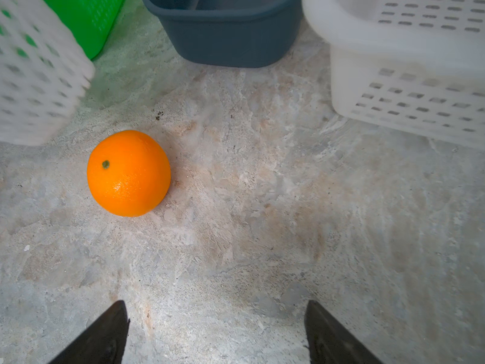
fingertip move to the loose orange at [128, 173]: Left by 7.2 cm, up by 2.4 cm, forward by 9.7 cm.
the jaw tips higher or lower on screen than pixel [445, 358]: Higher.
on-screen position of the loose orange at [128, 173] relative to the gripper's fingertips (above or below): Above.
